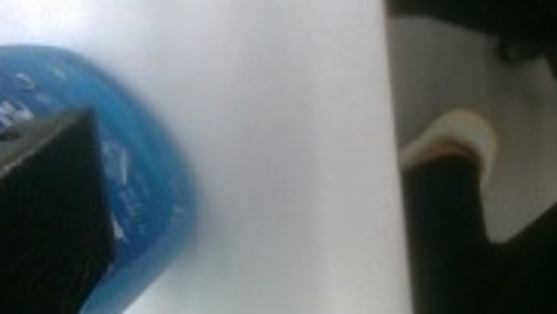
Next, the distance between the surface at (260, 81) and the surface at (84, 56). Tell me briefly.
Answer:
Around 6.4 cm.
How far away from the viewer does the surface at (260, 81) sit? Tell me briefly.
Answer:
It's 24.3 cm away.
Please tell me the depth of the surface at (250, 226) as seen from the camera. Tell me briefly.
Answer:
Roughly 25.3 cm from the viewpoint.
